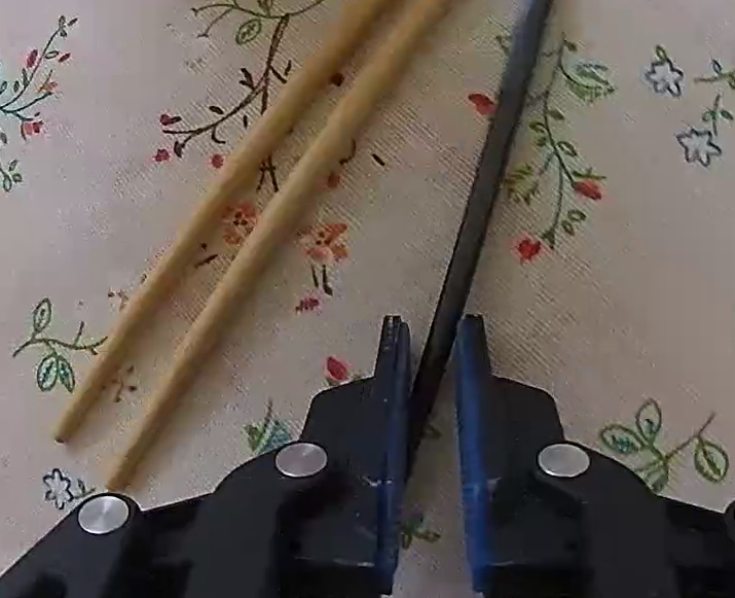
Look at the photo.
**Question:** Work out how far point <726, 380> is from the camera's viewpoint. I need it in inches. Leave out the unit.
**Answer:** 4.6

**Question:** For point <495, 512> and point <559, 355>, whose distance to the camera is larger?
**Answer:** point <559, 355>

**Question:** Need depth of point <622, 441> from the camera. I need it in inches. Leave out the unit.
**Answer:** 4.7

